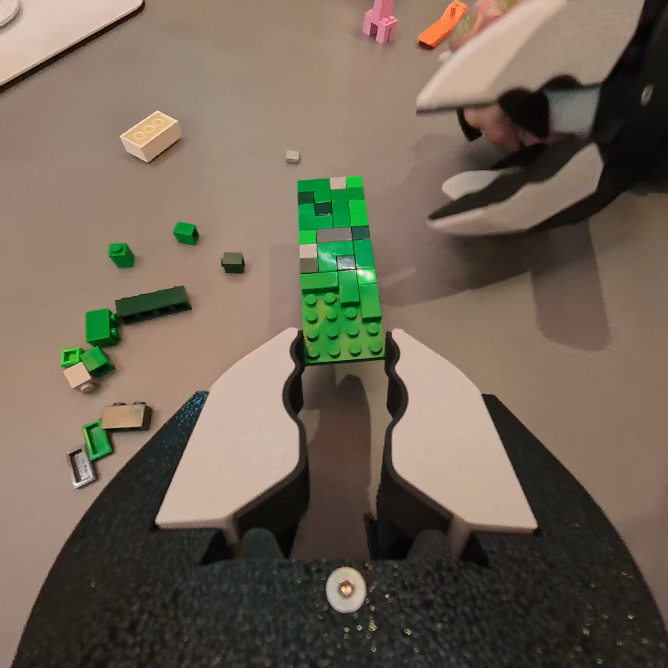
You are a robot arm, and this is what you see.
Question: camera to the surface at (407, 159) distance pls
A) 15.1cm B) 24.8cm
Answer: B

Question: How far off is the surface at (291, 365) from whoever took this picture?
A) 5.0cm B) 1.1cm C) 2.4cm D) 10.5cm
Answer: D

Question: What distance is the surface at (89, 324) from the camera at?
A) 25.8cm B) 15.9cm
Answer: B

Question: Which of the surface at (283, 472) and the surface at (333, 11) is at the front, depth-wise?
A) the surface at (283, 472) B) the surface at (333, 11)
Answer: A

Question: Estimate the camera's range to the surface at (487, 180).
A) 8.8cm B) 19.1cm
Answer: B

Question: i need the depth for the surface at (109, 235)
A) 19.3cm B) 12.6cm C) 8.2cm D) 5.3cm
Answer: A

